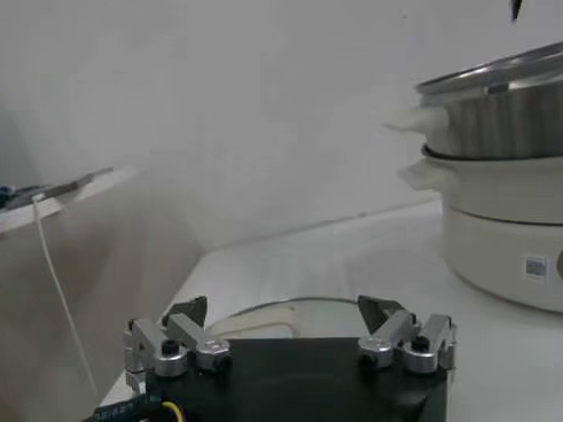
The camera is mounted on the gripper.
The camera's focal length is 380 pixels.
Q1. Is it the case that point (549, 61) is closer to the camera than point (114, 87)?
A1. yes

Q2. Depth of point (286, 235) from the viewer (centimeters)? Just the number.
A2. 74.0

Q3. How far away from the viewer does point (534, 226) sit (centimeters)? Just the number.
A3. 32.1

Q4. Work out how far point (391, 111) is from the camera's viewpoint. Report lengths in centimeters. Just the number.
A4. 67.9

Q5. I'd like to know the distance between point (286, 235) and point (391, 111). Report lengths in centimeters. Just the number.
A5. 29.8

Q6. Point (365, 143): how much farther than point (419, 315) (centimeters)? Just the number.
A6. 30.5

